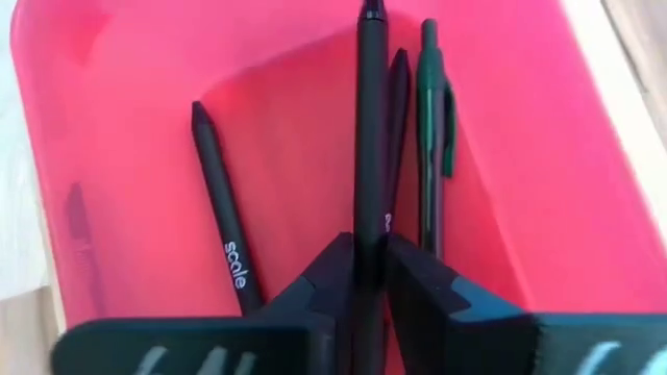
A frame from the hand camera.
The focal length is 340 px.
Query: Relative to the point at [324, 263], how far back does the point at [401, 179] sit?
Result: 0.047 metres
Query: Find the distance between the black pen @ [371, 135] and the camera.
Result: 0.103 metres
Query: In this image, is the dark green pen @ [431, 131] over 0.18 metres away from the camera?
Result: no
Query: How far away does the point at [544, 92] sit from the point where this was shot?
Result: 0.125 metres
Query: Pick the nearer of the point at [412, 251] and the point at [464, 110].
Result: the point at [412, 251]
